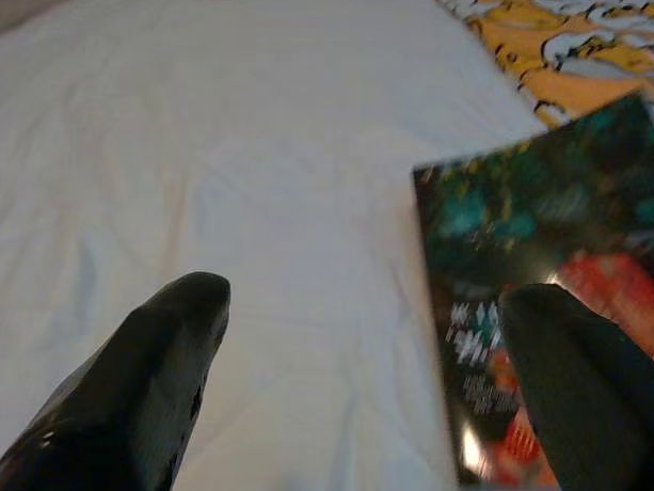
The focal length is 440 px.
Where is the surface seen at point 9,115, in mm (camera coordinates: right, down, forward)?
(-354, -145, 475)

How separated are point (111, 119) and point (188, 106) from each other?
8.3cm

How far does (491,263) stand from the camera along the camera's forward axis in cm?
24.9

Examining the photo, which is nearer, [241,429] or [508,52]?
[241,429]

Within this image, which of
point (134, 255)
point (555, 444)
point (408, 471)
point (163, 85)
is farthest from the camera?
point (163, 85)

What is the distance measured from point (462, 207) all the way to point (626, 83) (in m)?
0.358

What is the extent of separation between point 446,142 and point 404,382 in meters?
0.262

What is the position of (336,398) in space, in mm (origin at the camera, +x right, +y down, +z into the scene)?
(5, 84, 234)

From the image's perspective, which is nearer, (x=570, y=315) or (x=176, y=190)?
(x=570, y=315)

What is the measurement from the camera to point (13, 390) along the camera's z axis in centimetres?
23.3

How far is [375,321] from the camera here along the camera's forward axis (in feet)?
0.879

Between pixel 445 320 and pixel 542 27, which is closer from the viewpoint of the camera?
pixel 445 320

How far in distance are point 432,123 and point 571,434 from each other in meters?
0.413

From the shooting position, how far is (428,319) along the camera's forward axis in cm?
26.9

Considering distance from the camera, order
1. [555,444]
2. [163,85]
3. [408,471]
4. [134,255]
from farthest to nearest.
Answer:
[163,85]
[134,255]
[408,471]
[555,444]

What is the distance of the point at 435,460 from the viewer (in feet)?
0.700

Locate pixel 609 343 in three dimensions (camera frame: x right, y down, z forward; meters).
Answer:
(0.046, 0.016, 0.069)

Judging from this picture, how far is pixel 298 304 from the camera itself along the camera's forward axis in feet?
0.914

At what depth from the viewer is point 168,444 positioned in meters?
0.070

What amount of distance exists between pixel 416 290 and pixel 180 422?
22.6 centimetres

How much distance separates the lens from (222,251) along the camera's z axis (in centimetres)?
31.5

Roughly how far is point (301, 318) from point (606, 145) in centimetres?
20.5

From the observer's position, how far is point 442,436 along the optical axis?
0.725 feet
